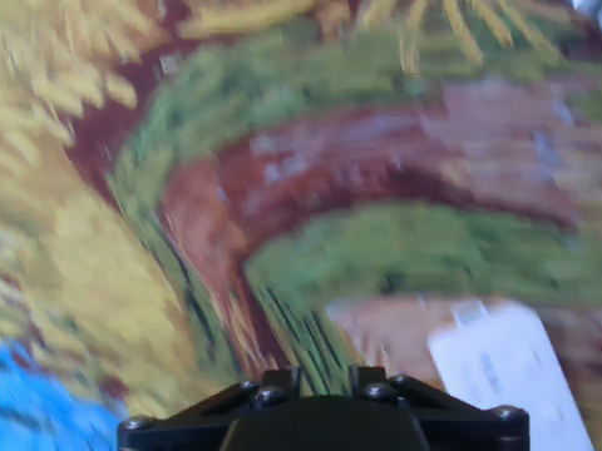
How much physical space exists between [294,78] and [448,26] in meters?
0.113

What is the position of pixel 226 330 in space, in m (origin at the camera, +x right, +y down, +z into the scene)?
(-0.052, 0.074, 0.403)

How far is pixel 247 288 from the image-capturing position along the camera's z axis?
15.79 inches

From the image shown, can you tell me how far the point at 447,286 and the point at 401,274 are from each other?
0.032 m

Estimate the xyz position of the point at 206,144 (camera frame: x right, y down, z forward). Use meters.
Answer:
(-0.066, -0.057, 0.401)

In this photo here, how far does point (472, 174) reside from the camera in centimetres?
38.8

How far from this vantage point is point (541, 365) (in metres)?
0.362

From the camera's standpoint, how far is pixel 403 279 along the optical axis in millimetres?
394

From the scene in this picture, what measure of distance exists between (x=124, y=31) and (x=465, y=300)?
303mm

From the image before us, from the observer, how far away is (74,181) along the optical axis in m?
0.408

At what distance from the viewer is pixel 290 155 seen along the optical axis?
397 mm

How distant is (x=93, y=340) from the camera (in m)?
0.410

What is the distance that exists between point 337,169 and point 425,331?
5.08 inches

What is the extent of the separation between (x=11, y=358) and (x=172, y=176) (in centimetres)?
17.1

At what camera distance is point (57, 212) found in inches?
16.12

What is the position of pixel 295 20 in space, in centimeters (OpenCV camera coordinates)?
(-0.4, -14.3, 39.4)

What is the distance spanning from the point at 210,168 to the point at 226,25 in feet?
0.328

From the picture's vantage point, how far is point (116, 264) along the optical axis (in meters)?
0.407
